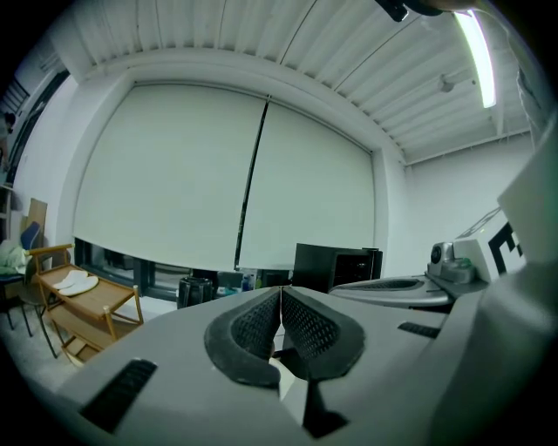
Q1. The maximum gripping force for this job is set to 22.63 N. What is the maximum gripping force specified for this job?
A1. The maximum gripping force is specified as 22.63 N.

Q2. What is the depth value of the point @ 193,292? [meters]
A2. 0.72 m or so.

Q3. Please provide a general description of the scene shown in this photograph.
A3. The photograph shows a bright indoor room with white walls and a ribbed white ceiling, seen through a wide-angle lens. Large pale roller blinds cover most of the windows, and a wooden piece of furniture stands to the left. A pale work surface fills the foreground, with a dark box-shaped appliance towards its far side.

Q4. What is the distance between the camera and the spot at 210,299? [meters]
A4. About 0.77 m from the camera.

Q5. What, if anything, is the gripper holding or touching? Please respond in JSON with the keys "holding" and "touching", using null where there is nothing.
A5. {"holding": null, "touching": null}

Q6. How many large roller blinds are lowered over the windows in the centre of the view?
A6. Two blinds

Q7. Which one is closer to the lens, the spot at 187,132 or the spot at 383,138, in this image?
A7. The spot at 187,132 is closest.

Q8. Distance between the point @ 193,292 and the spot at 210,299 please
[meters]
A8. I get 0.12 m.

